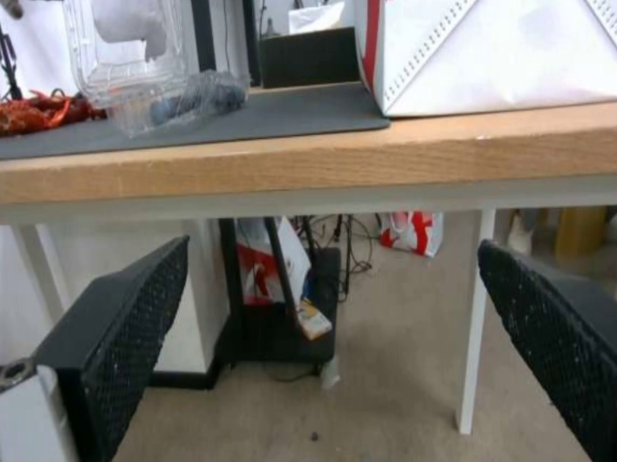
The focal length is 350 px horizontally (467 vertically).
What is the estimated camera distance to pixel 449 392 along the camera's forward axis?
1.120 meters

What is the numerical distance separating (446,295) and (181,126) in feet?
4.704

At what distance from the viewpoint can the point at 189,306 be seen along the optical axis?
44.05 inches

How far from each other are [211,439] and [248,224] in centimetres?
52.7

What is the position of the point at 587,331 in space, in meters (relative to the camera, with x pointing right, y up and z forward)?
(0.062, -0.017, 0.078)

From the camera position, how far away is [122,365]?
0.256 ft

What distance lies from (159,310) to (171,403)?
1225 mm

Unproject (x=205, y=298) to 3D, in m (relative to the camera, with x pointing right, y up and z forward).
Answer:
(-0.355, -0.175, 1.187)

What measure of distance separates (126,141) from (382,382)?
3.459 feet

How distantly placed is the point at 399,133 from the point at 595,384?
192 mm

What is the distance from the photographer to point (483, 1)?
25.8 centimetres

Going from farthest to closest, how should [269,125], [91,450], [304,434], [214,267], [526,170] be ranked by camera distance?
[214,267] > [304,434] > [269,125] > [526,170] > [91,450]

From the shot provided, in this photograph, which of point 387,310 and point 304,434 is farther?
point 387,310

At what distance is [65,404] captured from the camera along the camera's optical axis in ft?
0.220

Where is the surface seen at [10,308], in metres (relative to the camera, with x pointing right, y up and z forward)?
(-1.094, -0.214, 1.249)

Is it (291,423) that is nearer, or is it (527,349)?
(527,349)

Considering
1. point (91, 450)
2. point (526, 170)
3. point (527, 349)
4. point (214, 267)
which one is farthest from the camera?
point (214, 267)

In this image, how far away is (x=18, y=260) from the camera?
1183 millimetres

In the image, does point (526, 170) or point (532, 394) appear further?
point (532, 394)

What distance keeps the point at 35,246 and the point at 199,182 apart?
3.564 feet

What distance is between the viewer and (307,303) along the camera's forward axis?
4.418ft

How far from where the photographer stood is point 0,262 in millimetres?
1195

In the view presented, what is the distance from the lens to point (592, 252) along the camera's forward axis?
164.2cm
